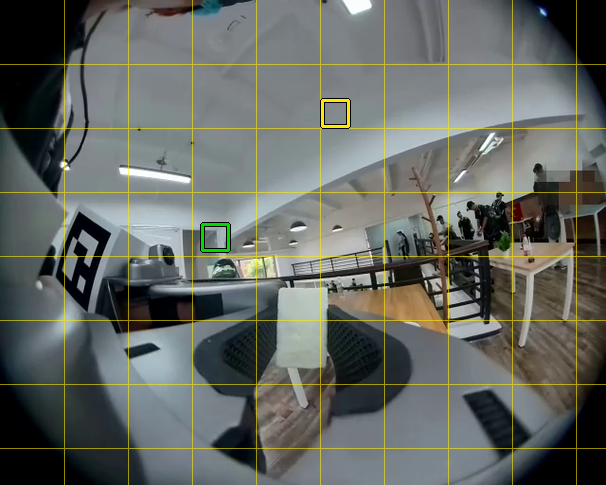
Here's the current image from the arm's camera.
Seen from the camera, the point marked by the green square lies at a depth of 3.26 metres.
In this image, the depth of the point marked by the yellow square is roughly 1.69 metres.
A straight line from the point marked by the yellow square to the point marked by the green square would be 3.61 metres long.
